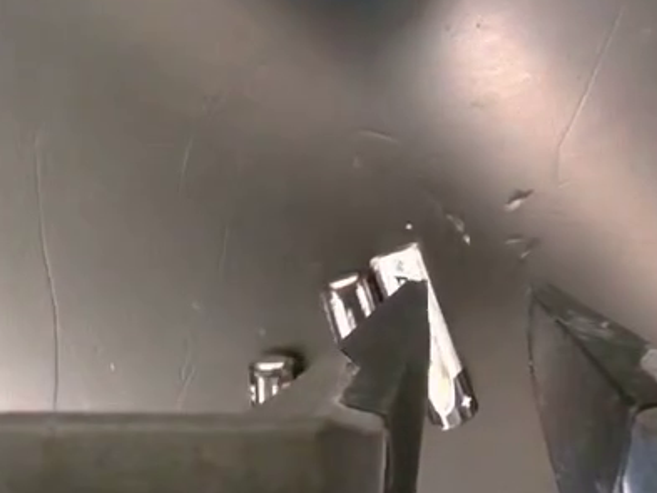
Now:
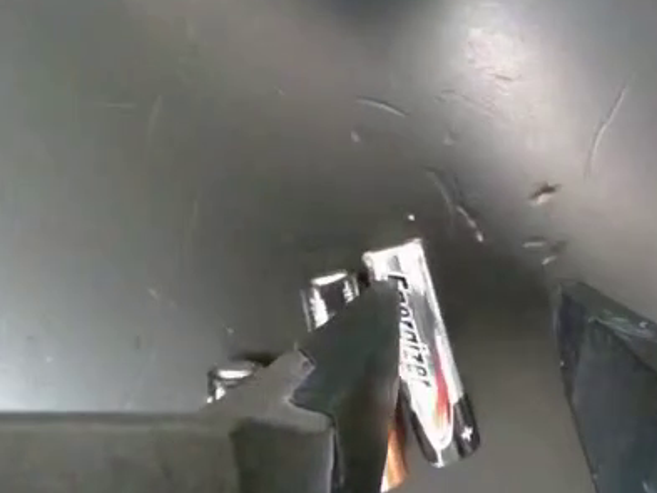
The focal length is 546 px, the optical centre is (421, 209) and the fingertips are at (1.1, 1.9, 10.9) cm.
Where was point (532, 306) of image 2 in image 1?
[514, 293]
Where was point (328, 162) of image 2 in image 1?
[335, 185]
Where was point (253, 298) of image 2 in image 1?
[279, 303]
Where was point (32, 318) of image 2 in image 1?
[95, 330]
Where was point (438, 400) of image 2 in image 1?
[440, 373]
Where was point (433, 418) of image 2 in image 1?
[438, 389]
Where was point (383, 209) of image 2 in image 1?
[384, 221]
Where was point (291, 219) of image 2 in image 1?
[307, 235]
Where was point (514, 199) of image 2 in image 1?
[493, 205]
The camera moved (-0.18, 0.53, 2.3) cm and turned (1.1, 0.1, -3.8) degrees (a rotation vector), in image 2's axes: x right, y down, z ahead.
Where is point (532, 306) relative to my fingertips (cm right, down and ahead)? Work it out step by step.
Same point in image 1: (514, 293)
Lens distortion: small
With the camera's turn undone = (514, 293) rotated by (-1.1, -0.1, 3.8) degrees = (507, 310)
Disparity in x = 507 - 532 = -25 px
Pixels from centre = 507 - 421 = 86 px
Depth = (focal length * move right - pixels from centre * move ahead) / disparity = (546 * (-0.18) - 86 * 2.3) / (-25) = (-98.28 - 197.8) / (-25) = -296.08 / (-25) = 11.8 cm
Right of the camera = (x - centre x) * depth / focal length = (532 - 421) * 11.8 / 546 = 2.4 cm
Down from the camera = (y - centre y) * depth / focal length = (306 - 209) * 11.8 / 546 = 2.1 cm
From the fingertips = (right, down, depth) - fingertips = (2.4, 2.1, 11.8) - (1.1, 1.9, 10.9) = (1.3, 0.2, 0.9) cm
Between the fingers? maybe
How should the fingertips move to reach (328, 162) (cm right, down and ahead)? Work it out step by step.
Same point in image 1: (335, 185)
Lens distortion: small
With the camera's turn undone = (335, 185) rotated by (-1.1, -0.1, 3.8) degrees = (336, 190)
Disparity in y = 190 - 162 = 28 px
Pixels from centre = 190 - 209 = -19 px
Depth = (focal length * move down - pixels from centre * move ahead) / disparity = (546 * 0.53 - (-19) * 2.3) / 28 = (289.38 - (-43.7)) / 28 = 333.08 / 28 = 11.9 cm
Right of the camera = (x - centre x) * depth / focal length = (328 - 421) * 11.9 / 546 = -2.0 cm
Down from the camera = (y - centre y) * depth / focal length = (162 - 209) * 11.9 / 546 = -1.0 cm
From the fingertips = (right, down, depth) - fingertips = (-2.0, -1.0, 11.9) - (1.1, 1.9, 10.9) = (-3.1, -2.9, 1.0) cm
Between the fingers? no
